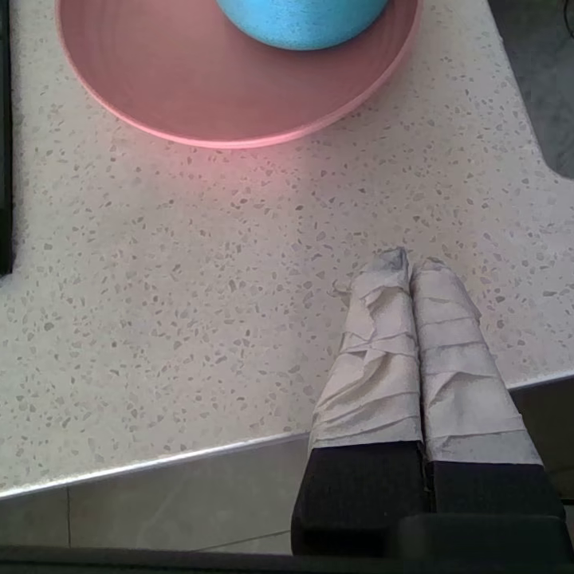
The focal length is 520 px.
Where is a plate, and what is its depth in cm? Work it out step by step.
Position in the image: (202, 87)
Opposite edges: (76, 74), (391, 74)
Size in the image = 391 - 76 = 315 px
Physical size ~ 16.6 cm
Distance from the camera = focal length * physical size / size in the image = 520 * 16.6 / 315 = 27.4 cm
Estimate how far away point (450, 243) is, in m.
0.279
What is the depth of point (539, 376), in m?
0.256
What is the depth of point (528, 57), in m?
0.312
